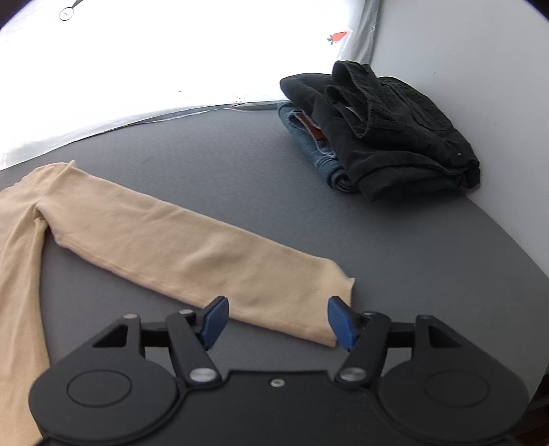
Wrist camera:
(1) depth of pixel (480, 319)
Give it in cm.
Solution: 22.5 centimetres
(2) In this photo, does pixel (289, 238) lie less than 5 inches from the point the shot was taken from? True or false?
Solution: false
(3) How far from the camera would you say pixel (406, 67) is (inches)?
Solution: 18.0 inches
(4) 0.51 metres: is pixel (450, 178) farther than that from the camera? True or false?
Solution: false
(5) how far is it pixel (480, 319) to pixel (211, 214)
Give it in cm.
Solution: 34.7 centimetres
